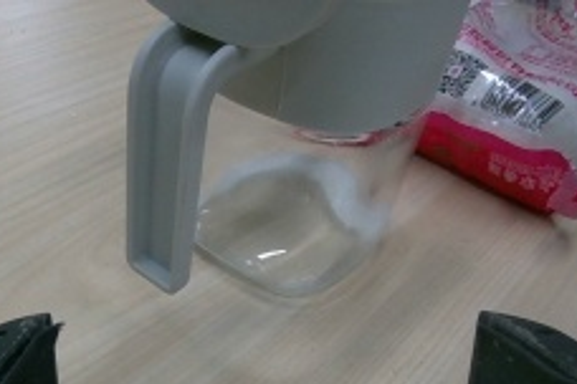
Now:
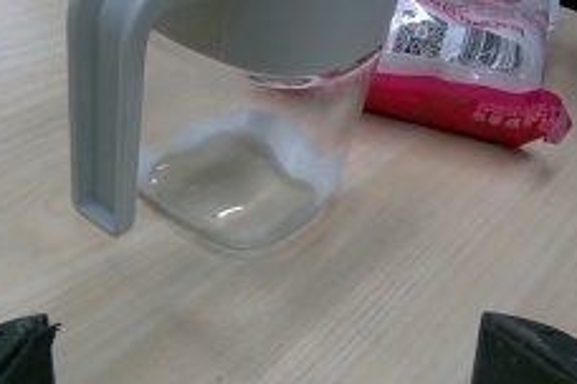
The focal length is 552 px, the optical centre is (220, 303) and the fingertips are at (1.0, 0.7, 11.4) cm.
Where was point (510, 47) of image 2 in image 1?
[540, 103]
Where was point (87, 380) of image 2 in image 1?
out of view
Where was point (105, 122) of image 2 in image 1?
[164, 185]
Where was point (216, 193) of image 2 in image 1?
[263, 238]
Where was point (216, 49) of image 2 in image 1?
[273, 108]
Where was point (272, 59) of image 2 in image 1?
[327, 117]
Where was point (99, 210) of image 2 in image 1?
[154, 267]
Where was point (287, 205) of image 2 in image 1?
[335, 250]
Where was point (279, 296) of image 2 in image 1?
[333, 346]
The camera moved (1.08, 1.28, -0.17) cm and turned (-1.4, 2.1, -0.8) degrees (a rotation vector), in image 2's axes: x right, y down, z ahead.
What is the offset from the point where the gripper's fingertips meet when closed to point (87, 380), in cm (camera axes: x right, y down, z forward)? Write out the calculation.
Match in image 1: out of view, so can't triangulate
Estimated depth ≈ 15.9 cm
Right of the camera = (x − centre x) × depth ÷ focal length = (87 − 220) × 15.9 ÷ 552 = -3.8 cm
Down from the camera = (y − centre y) × depth ÷ focal length = (380 − 303) × 15.9 ÷ 552 = 2.2 cm
From the fingertips = (right, down, depth) − fingertips = (-3.8, 2.2, 15.9) − (1.0, 0.7, 11.4) = (-4.8, 1.5, 4.5) cm
Between the fingers? no
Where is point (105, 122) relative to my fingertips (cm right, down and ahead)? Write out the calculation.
Match in image 1: (164, 185)
Lens distortion: small
Without the rotation = (164, 185) rotated by (1.4, -2.1, 0.8) degrees = (145, 169)
Disparity in y = 169 − 122 = 47 px
Pixels from centre = 169 − 303 = -134 px
Depth = (focal length × move down − pixels from centre × move ahead) ÷ disparity = (552 × 1.28 − (-134) × (-0.17)) ÷ 47 = (706.56 − 22.78) ÷ 47 = 683.78 ÷ 47 = 14.5 cm
Right of the camera = (x − centre x) × depth ÷ focal length = (105 − 220) × 14.5 ÷ 552 = -3.0 cm
Down from the camera = (y − centre y) × depth ÷ focal length = (122 − 303) × 14.5 ÷ 552 = -4.8 cm
From the fingertips = (right, down, depth) − fingertips = (-3.0, -4.8, 14.5) − (1.0, 0.7, 11.4) = (-4.0, -5.5, 3.1) cm
Between the fingers? no
